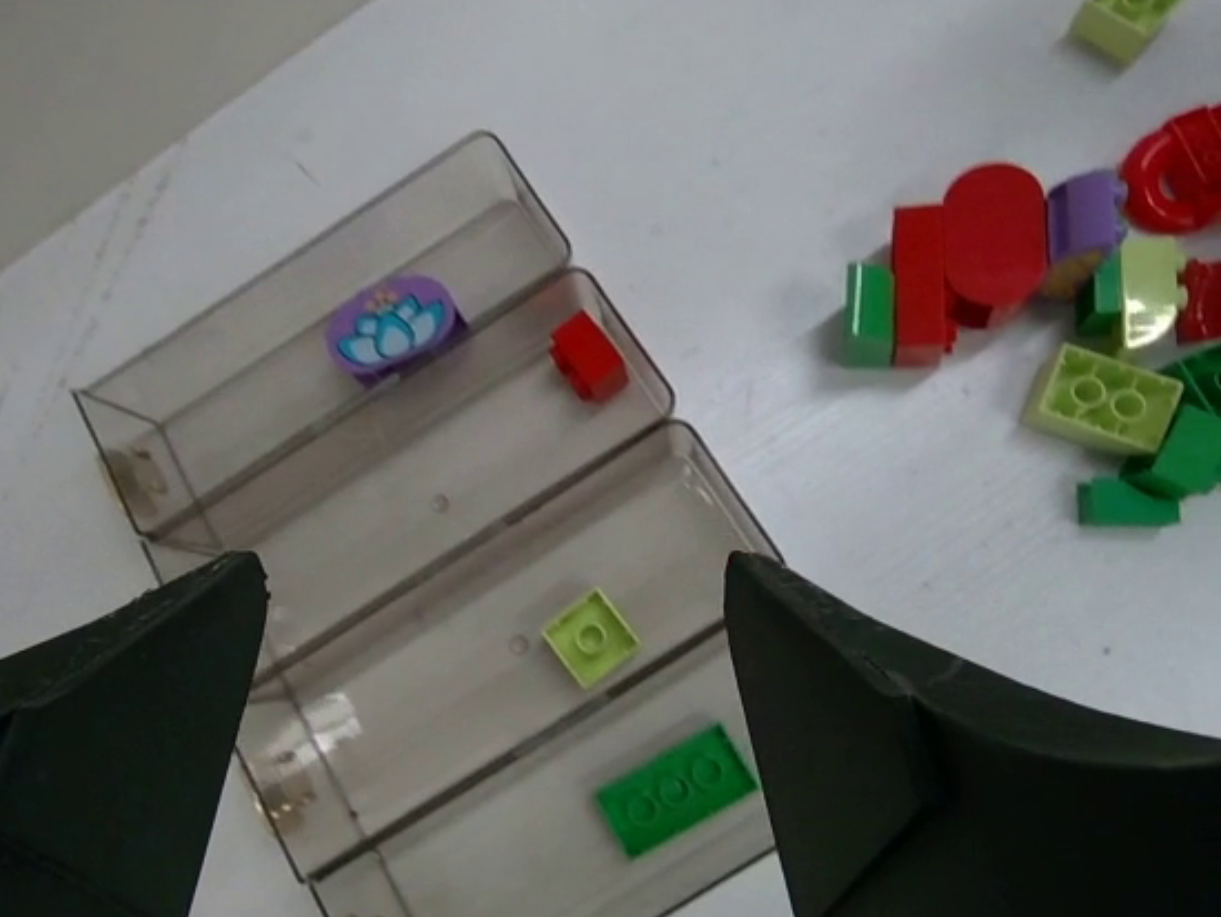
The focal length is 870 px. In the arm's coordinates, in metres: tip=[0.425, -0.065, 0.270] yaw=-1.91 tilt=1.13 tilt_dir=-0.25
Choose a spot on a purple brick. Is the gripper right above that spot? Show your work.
Purple brick: at (1084, 203)
Going straight down, the gripper lands at: (611, 636)
Gap right in the picture ≈ 0.193 m
Gap up in the picture ≈ 0.160 m
Picture right, in the arm's axes = (cos(yaw), sin(yaw)) = (cos(-1.91), sin(-1.91)) = (-0.333, -0.943)
Picture up, in the arm's axes = (-sin(yaw), cos(yaw)) = (0.943, -0.333)
Move = gap right × picture right + gap up × picture up = 0.193 × (-0.333, -0.943) + 0.160 × (0.943, -0.333) = (0.087, -0.235) m
Goal = tip + move = (0.425, -0.065) + (0.087, -0.235) = (0.512, -0.300) m
Distance to move = √(0.087² + (-0.235)²) = 0.251 m
Lined up (within 0.02 m)? 0.251 ≥ 0.02, so no
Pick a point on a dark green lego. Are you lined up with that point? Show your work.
Dark green lego: at (651, 807)
Going straight down, the gripper lands at: (611, 636)
Gap right in the picture ≈ 0.014 m
Gap up in the picture ≈ -0.072 m
Picture right, in the arm's axes = (cos(yaw), sin(yaw)) = (cos(-1.91), sin(-1.91)) = (-0.333, -0.943)
Picture up, in the arm's axes = (-sin(yaw), cos(yaw)) = (0.943, -0.333)
Move = gap right × picture right + gap up × picture up = 0.014 × (-0.333, -0.943) + (-0.072) × (0.943, -0.333) = (-0.073, 0.011) m
Goal = tip + move = (0.425, -0.065) + (-0.073, 0.011) = (0.352, -0.054) m
Distance to move = √((-0.073)² + 0.011²) = 0.074 m
Lined up (within 0.02 m)? 0.074 ≥ 0.02, so no
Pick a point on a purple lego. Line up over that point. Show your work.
Purple lego: at (398, 318)
Going straight down, the gripper lands at: (611, 636)
Gap right in the picture ≈ -0.093 m
Gap up in the picture ≈ 0.146 m
Picture right, in the arm's axes = (cos(yaw), sin(yaw)) = (cos(-1.91), sin(-1.91)) = (-0.333, -0.943)
Picture up, in the arm's axes = (-sin(yaw), cos(yaw)) = (0.943, -0.333)
Move = gap right × picture right + gap up × picture up = -0.093 × (-0.333, -0.943) + 0.146 × (0.943, -0.333) = (0.169, 0.039) m
Goal = tip + move = (0.425, -0.065) + (0.169, 0.039) = (0.594, -0.026) m
Distance to move = √(0.169² + 0.039²) = 0.173 m
Lined up before moving (within 0.02 m)? 0.173 ≥ 0.02, so no
